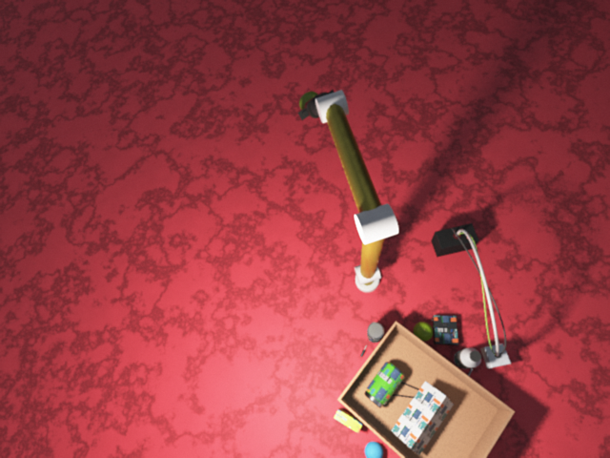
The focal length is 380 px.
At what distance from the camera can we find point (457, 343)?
1.25m

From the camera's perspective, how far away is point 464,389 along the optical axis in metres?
1.22

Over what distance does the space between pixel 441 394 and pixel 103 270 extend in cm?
135.7

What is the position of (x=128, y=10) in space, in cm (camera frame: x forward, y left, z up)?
(219.8, 102.0, 126.2)

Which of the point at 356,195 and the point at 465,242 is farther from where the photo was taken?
the point at 465,242

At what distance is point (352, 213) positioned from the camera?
150.9cm

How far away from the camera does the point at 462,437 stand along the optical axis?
3.836 feet

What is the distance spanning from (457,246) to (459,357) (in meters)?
0.37

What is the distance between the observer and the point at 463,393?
1213mm

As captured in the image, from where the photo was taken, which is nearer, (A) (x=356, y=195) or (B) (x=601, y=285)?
(A) (x=356, y=195)

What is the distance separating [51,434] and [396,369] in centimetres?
123.6

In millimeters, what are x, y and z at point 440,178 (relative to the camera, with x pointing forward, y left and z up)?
(1509, -538, 198)

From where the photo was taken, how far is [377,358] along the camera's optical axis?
1.29m

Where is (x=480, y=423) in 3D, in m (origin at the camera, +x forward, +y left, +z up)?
(1.176, -0.543, -0.599)

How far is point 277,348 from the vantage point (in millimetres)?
1354

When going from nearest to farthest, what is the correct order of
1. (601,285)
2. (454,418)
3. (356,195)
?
(356,195) → (454,418) → (601,285)

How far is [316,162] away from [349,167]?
78.2 centimetres

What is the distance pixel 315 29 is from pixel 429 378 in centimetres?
167.7

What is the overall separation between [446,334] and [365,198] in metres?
0.71

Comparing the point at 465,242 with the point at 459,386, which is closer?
the point at 459,386

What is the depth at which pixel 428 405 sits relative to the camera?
3.730 feet

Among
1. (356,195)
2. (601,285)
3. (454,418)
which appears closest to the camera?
(356,195)

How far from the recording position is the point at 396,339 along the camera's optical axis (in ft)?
4.28
